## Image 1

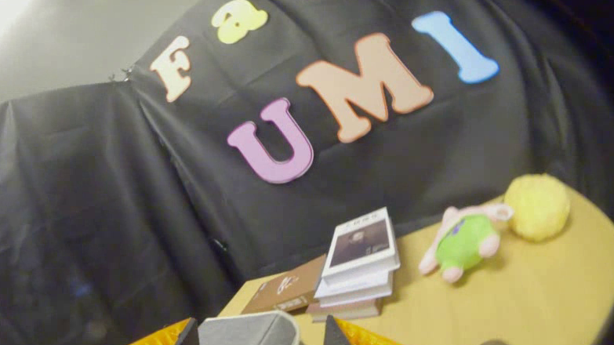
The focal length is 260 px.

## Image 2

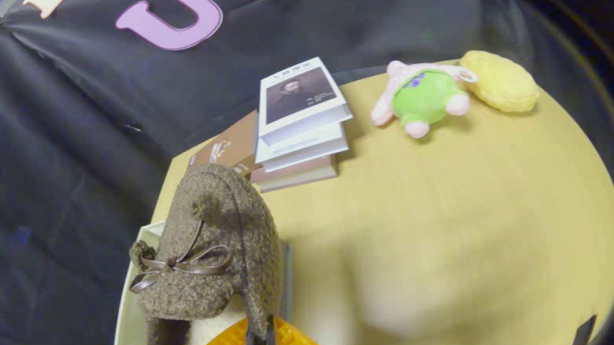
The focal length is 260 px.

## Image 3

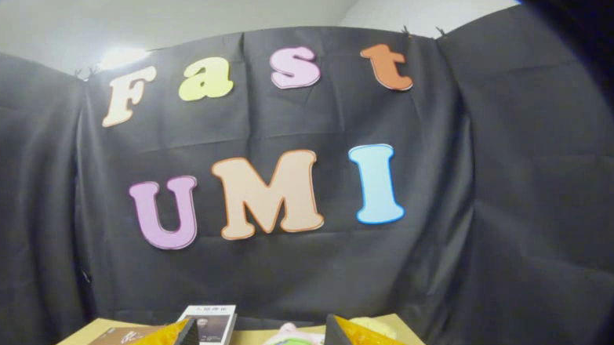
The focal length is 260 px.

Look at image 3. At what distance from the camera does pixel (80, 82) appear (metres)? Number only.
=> 0.954
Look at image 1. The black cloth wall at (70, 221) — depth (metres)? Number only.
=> 0.585
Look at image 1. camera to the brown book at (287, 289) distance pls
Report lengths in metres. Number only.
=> 0.594
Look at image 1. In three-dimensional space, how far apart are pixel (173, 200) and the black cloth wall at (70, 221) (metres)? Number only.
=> 0.466
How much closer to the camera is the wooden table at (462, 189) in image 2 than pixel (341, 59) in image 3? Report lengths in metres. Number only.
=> 0.638
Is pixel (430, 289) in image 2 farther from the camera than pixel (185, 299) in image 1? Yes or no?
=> no
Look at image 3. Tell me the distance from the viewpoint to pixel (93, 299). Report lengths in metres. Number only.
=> 0.721
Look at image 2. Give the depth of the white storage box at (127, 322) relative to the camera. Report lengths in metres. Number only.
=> 0.238
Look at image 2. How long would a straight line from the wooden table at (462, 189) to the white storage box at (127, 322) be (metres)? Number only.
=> 0.557
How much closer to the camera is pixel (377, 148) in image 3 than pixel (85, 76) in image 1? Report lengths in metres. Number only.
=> 0.158
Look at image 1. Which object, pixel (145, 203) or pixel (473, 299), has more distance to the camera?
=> pixel (145, 203)
